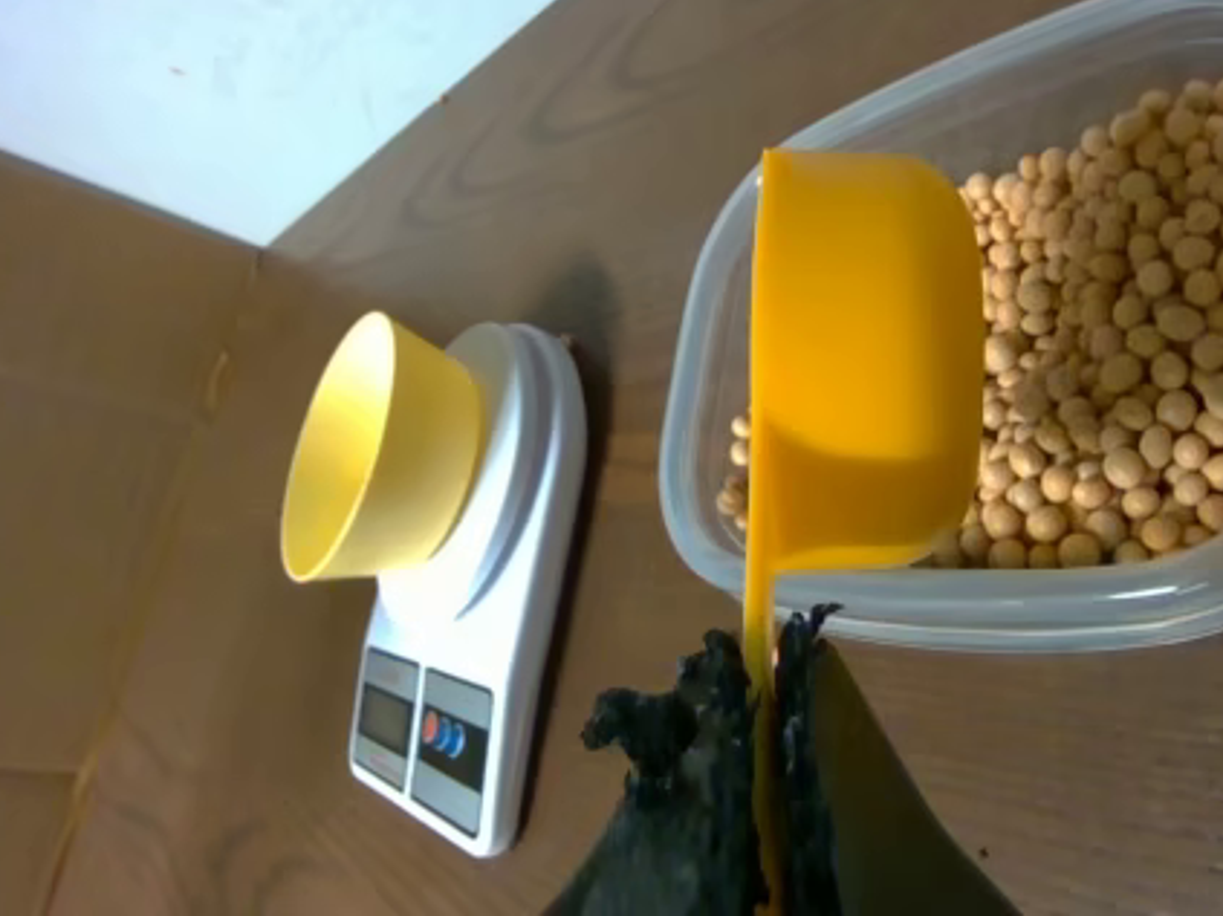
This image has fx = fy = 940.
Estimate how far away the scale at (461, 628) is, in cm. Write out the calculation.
Physical size ≈ 21.3 cm
Edge pixels: (424, 823), (516, 326)
Size in pixels = √((516 − 424)² + (823 − 326)²) = 505 px
Distance = focal length × physical size ÷ size in pixels = 940 × 21.3 ÷ 505 = 39.6 cm
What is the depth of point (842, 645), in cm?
26.8
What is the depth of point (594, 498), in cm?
39.2
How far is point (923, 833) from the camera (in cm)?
6.4
